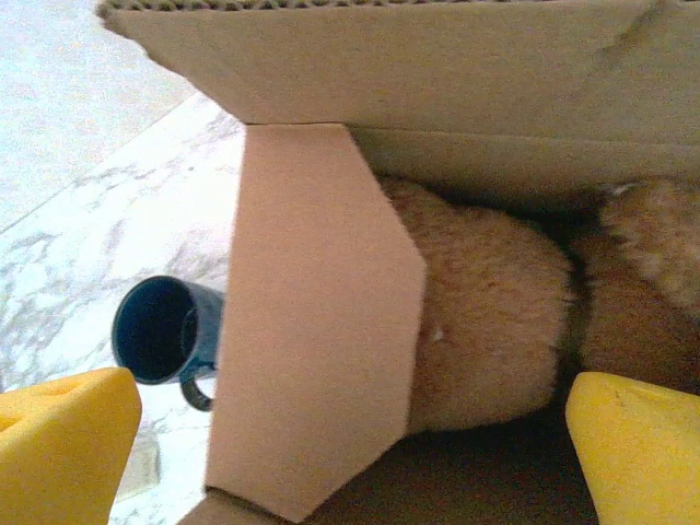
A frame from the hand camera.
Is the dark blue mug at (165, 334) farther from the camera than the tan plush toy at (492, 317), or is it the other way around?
dark blue mug
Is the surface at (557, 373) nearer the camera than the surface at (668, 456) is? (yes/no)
No
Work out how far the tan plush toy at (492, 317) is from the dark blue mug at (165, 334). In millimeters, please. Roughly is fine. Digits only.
343
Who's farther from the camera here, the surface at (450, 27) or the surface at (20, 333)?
surface at (20, 333)
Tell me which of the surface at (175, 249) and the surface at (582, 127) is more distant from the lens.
surface at (175, 249)
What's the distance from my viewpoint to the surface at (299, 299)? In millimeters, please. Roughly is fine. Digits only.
139
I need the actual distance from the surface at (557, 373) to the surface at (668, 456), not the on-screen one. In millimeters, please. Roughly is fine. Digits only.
121
